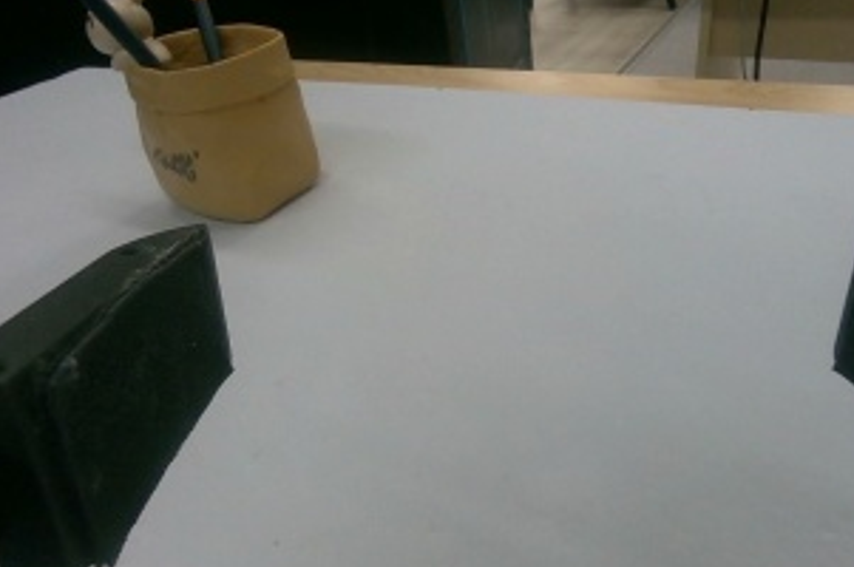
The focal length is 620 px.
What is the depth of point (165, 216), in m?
0.317
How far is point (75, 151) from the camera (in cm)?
40.7
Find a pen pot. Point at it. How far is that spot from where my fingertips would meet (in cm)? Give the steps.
Where the fingertips would meet: at (536, 296), depth: about 11.2 cm
Pen pot: at (222, 120), depth: about 27.0 cm
Ahead = object depth - fingertip depth = 27.0 - 11.2 = 15.8 cm
Right of the fingertips: about -12.5 cm
Down from the fingertips: about -6.8 cm
Straight-line distance = sqrt(ahead^2 + right^2 + down^2) = sqrt(15.8^2 + (-12.5)^2 + (-6.8)^2) = 21.3 cm
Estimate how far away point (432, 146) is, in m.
0.351
